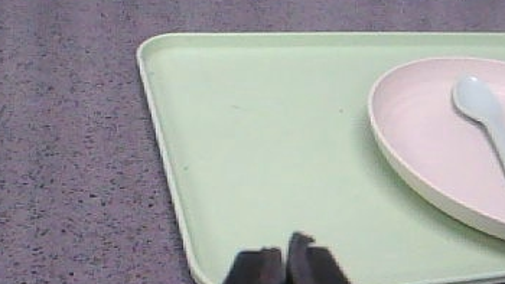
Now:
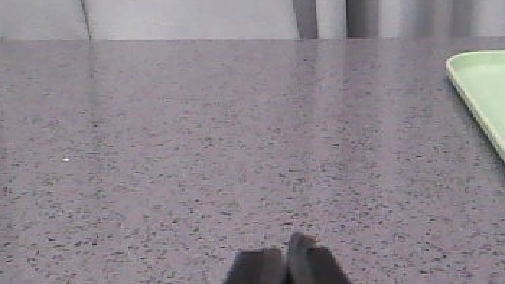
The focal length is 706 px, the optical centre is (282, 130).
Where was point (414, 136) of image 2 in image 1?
[92, 163]
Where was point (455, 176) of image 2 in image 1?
[126, 227]
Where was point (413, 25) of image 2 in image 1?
out of view
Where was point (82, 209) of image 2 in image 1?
out of view
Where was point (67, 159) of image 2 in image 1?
out of view
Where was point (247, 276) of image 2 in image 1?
on the gripper
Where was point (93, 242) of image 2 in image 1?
out of view
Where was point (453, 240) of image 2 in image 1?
out of view
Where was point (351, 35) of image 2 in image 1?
out of view
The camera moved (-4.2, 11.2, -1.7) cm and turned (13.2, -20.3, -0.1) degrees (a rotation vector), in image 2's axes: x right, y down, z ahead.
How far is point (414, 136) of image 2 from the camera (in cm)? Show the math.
In image 1: (92, 163)
Lens distortion: small
Without the rotation = (92, 163) rotated by (-13.2, 20.3, 0.1) degrees = (345, 329)
Disparity in y = 329 − 136 = 193 px
Pixels from centre = 329 − 130 = 199 px
Depth = (focal length × move down − pixels from centre × move ahead) ÷ disparity = (706 × 11.2 − 199 × (-1.7)) ÷ 193 = (7907.2 − (-338.3)) ÷ 193 = 8245.5 ÷ 193 = 42.7 cm
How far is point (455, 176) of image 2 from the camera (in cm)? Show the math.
In image 1: (126, 227)
Lens distortion: small
Without the rotation = (126, 227) rotated by (-13.2, 20.3, 0.1) degrees = (378, 400)
Disparity in y = 400 − 176 = 224 px
Pixels from centre = 400 − 130 = 270 px
Depth = (focal length × move down − pixels from centre × move ahead) ÷ disparity = (706 × 11.2 − 270 × (-1.7)) ÷ 224 = (7907.2 − (-459)) ÷ 224 = 8366.2 ÷ 224 = 37.3 cm
